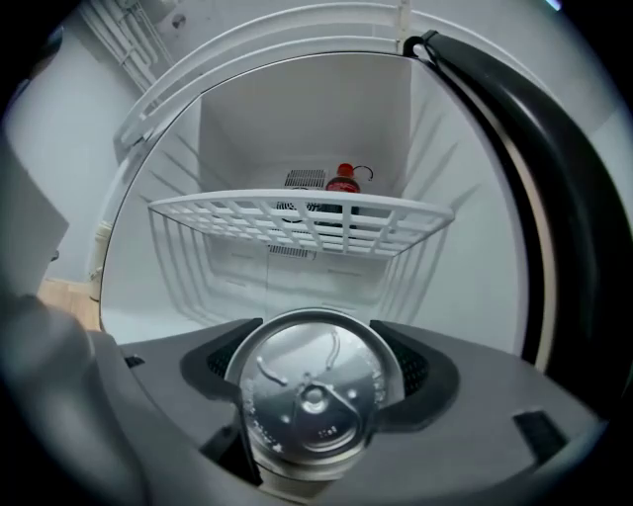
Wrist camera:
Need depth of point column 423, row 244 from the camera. Its depth is about 11 centimetres.
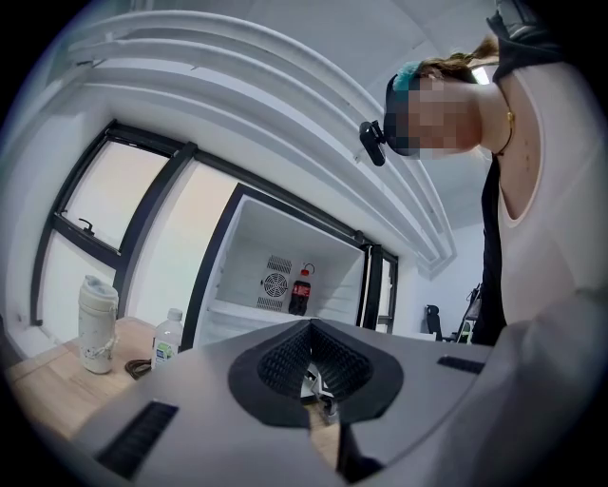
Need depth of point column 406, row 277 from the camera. Its depth is about 166 centimetres.
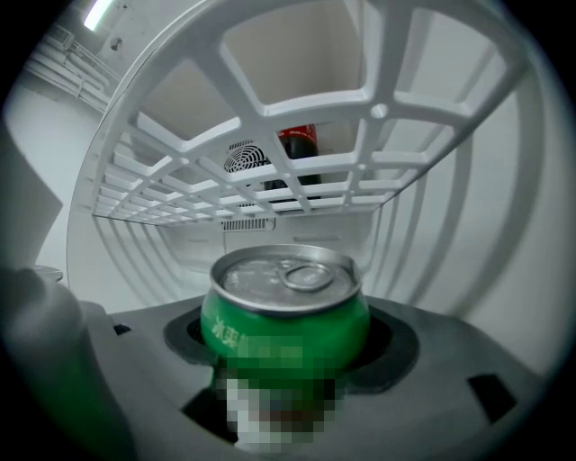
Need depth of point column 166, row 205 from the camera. Its depth is about 11 centimetres.
